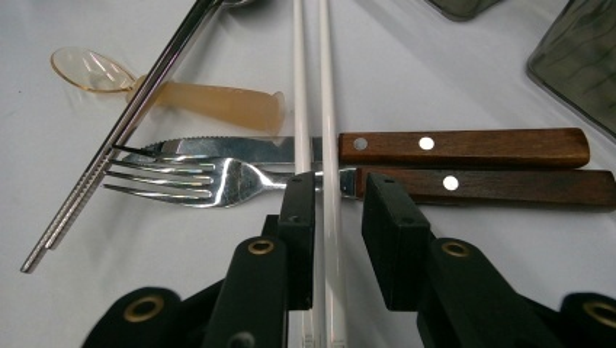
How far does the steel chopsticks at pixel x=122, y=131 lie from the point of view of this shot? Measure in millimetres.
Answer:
138 millimetres
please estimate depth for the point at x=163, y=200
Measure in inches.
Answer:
5.7 inches
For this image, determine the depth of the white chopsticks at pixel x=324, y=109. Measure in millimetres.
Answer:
151 millimetres
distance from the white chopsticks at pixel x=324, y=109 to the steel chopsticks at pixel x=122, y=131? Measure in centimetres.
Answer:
9.1 centimetres
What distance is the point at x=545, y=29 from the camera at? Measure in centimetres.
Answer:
16.4 centimetres
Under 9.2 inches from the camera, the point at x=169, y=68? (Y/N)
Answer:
Y
